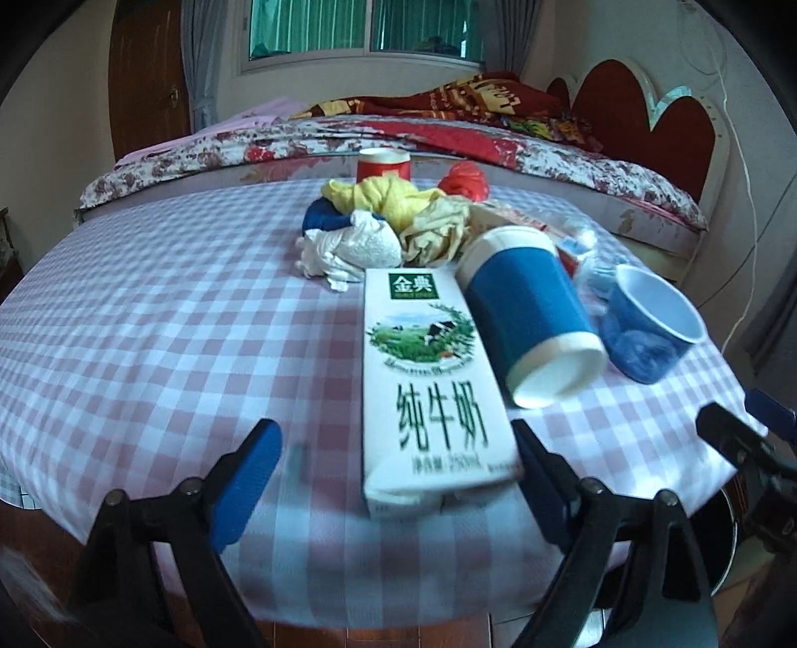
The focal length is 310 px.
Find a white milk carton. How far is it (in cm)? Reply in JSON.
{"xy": [438, 435], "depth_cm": 9.5}
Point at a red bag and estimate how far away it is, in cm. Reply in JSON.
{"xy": [466, 181], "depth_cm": 28.8}
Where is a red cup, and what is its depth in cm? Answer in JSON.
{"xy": [386, 160], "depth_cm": 26.7}
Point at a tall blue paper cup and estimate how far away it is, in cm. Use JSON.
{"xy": [543, 347], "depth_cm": 11.7}
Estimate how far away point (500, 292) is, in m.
0.143
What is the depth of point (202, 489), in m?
0.068
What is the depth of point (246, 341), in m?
0.179
